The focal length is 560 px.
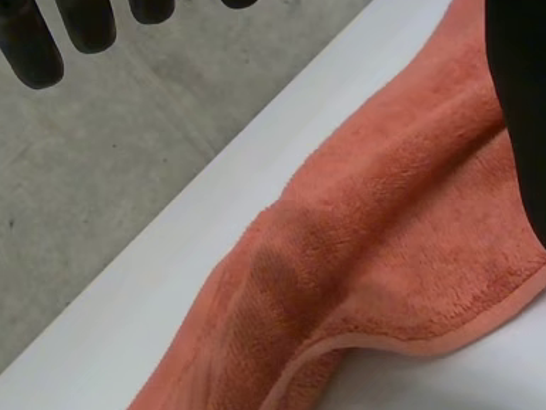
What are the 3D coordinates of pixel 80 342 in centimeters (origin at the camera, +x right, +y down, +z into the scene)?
(-16.0, 11.4, 45.5)

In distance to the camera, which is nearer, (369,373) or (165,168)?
(369,373)

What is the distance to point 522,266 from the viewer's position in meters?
0.212

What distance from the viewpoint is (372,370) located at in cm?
22.1

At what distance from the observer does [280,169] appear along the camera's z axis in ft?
1.516

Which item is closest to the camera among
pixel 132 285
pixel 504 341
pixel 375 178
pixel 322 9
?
pixel 504 341

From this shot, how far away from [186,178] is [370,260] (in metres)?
0.413

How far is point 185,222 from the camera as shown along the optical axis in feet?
1.725

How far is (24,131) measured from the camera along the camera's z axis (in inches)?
21.51

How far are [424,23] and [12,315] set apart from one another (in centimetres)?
48.8

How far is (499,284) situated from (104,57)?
492mm

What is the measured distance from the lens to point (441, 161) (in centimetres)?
25.4

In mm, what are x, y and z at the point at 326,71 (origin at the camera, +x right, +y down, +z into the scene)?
(58, -146, 611)

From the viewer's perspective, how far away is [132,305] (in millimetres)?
443

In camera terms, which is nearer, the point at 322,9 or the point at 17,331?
the point at 17,331

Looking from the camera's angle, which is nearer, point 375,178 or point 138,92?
point 375,178

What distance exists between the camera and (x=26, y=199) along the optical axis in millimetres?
549

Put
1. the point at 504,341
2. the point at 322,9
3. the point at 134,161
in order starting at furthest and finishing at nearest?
the point at 322,9 → the point at 134,161 → the point at 504,341

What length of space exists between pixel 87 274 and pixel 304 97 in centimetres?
29.6

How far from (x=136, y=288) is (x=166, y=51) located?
0.285m

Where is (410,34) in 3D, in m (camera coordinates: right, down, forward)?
(0.126, -0.156, 0.515)

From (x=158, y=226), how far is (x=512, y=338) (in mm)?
433

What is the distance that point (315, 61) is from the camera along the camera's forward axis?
687 mm
